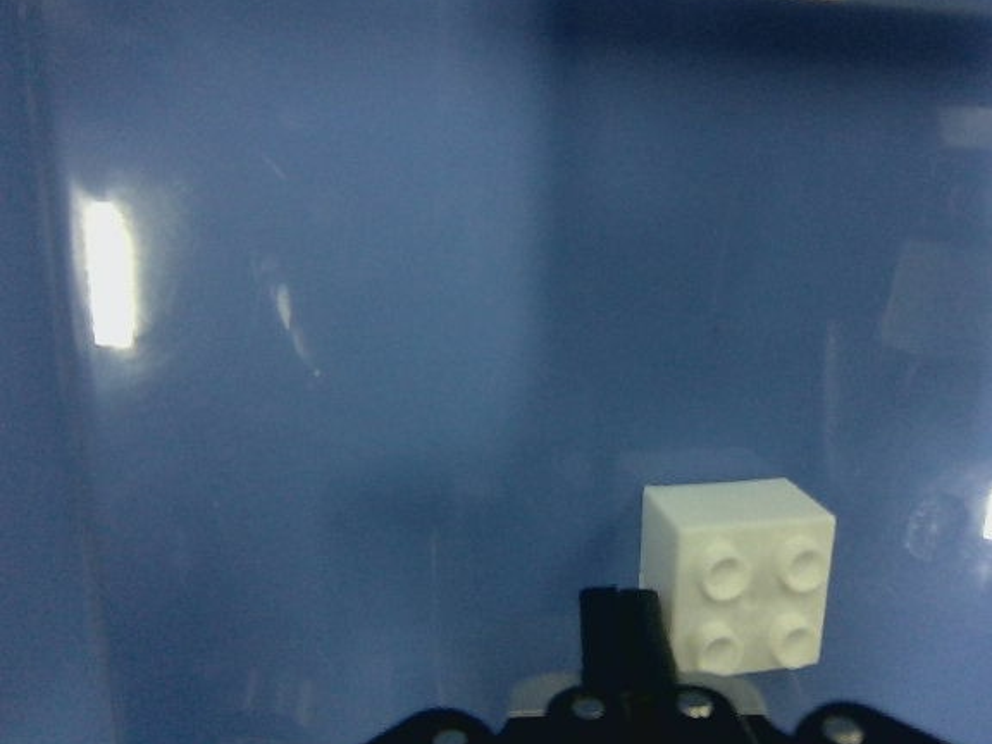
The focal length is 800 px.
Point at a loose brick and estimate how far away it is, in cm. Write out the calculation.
Location: (741, 579)
Endpoints: (737, 483), (737, 674)
Size in pixels = 674 − 483 = 191 px
Actual size ≈ 3.6 cm
Depth = focal length × actual size ÷ size in pixels = 800 × 3.6 ÷ 191 = 15.1 cm
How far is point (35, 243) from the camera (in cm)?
12.6
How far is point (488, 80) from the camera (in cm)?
13.7
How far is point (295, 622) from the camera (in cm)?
15.4
